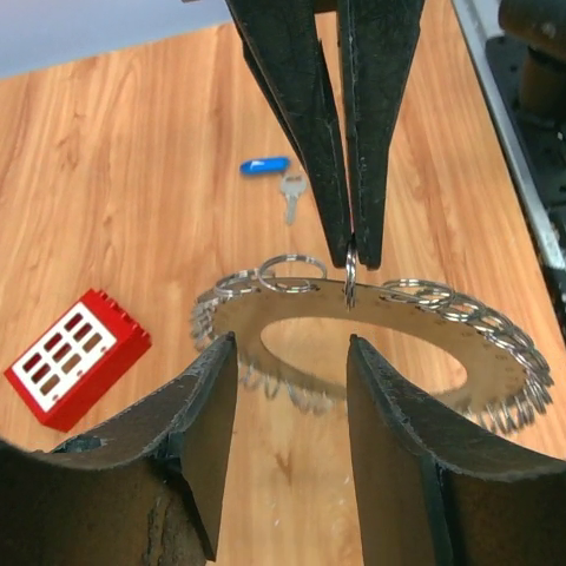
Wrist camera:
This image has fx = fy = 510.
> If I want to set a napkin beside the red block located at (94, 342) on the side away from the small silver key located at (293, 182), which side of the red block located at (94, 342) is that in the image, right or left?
Left
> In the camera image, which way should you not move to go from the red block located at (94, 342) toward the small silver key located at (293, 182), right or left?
Left
